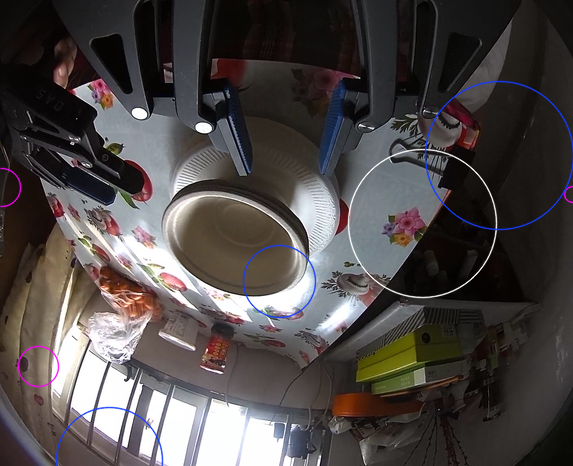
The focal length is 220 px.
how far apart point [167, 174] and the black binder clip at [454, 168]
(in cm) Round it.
32 centimetres
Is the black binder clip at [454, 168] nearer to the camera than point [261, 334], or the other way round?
The black binder clip at [454, 168]
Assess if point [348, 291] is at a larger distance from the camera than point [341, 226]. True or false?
True
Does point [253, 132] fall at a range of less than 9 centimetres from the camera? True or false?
False
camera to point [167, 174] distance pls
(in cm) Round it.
23 centimetres
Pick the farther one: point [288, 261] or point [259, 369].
Point [259, 369]
